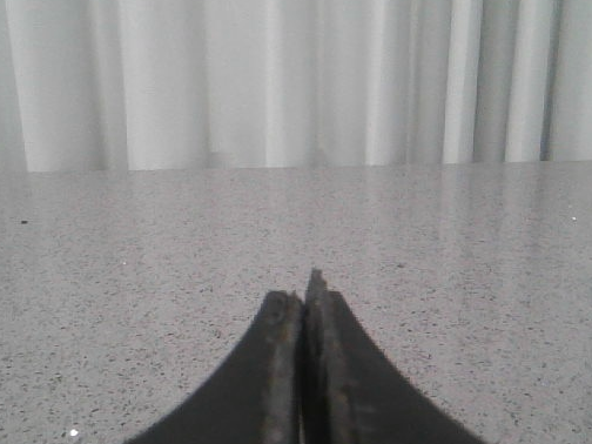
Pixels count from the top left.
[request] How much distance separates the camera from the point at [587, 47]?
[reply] The depth is 73 centimetres.
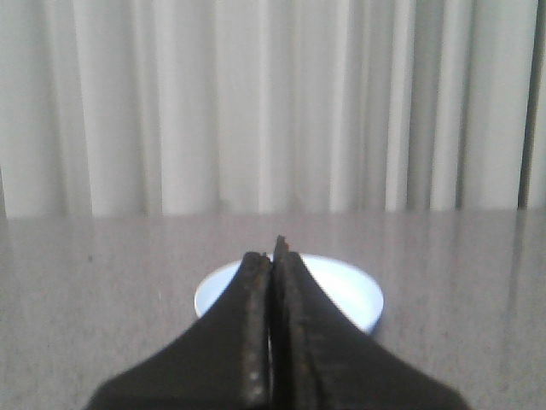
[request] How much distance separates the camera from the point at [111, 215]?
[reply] The depth is 77 centimetres.
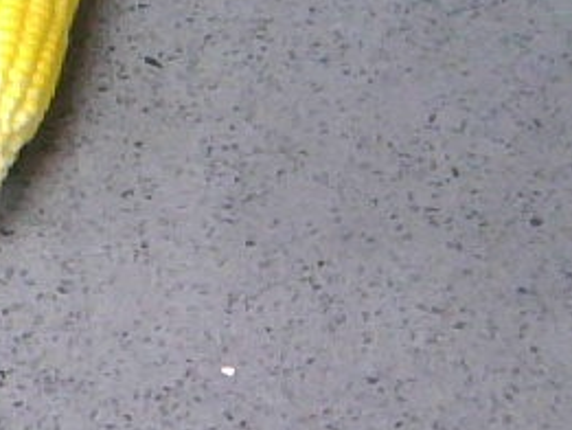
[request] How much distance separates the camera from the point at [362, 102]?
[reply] The depth is 35 centimetres.
